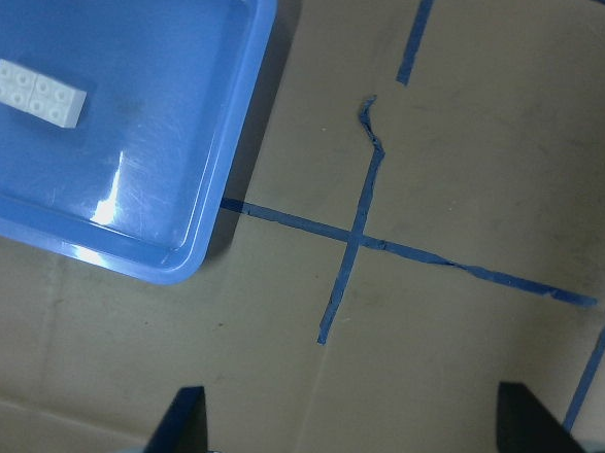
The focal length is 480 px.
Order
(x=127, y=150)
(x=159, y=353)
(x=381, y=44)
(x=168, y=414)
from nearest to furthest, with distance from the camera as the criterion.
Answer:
1. (x=168, y=414)
2. (x=381, y=44)
3. (x=127, y=150)
4. (x=159, y=353)

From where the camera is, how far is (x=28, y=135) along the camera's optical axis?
1.355ft

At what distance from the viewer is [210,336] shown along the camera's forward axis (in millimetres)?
438

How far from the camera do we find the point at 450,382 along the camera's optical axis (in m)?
0.43

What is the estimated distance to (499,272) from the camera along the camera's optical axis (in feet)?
1.35

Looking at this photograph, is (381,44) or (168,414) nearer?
(168,414)

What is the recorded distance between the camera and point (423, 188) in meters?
0.40

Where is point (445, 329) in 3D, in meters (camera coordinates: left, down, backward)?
(-0.128, 0.093, -0.424)

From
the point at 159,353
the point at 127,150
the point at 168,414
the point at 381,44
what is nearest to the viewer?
the point at 168,414

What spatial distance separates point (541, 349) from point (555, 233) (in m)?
0.11

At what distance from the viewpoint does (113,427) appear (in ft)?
1.51

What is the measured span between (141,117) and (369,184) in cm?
20.0

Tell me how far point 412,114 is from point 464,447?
1.019 feet

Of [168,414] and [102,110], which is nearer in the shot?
[168,414]

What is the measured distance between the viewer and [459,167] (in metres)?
0.40

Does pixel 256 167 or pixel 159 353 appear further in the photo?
pixel 159 353

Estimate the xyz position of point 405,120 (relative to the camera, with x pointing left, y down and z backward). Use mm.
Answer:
(-86, -88, -393)

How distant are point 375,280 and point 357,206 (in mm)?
68

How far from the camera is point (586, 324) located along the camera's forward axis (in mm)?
416

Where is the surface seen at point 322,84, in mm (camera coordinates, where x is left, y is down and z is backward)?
(-16, -117, -391)

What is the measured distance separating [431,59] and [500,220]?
0.486ft

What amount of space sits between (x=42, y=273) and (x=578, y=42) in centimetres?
49.8

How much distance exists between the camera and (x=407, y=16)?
1.239 ft
